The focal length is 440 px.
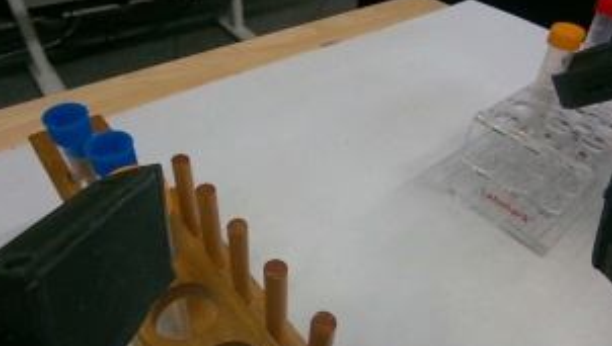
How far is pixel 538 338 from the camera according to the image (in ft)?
0.78

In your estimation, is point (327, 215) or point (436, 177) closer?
point (327, 215)

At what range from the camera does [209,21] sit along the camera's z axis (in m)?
1.99

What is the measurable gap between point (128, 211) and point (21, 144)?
378mm

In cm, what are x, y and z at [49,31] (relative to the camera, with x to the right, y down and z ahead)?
(-100.7, -56.1, 180.1)

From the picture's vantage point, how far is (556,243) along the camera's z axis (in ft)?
0.95

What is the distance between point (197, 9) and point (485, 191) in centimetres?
204.8

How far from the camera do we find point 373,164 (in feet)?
1.15

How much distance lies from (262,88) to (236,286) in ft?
0.82

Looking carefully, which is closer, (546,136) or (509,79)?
(546,136)

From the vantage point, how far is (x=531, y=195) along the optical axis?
28.2 cm

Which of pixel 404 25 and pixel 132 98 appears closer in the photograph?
pixel 132 98

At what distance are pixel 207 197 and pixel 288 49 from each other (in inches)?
14.14

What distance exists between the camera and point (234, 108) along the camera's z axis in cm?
40.3

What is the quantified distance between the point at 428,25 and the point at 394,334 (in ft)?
1.43

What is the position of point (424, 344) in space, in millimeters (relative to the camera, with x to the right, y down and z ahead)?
(65, 94, 237)

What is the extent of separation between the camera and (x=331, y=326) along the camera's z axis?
0.17 metres

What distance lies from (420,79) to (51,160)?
0.35m

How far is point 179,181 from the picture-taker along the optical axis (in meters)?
0.24

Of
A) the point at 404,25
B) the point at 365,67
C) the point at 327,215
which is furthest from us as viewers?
the point at 404,25

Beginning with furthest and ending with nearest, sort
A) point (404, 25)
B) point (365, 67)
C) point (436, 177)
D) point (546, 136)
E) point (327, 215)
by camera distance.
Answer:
point (404, 25), point (365, 67), point (436, 177), point (327, 215), point (546, 136)

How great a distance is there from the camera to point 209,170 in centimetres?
34.1

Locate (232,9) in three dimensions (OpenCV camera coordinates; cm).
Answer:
(-30.1, -67.6, 182.8)
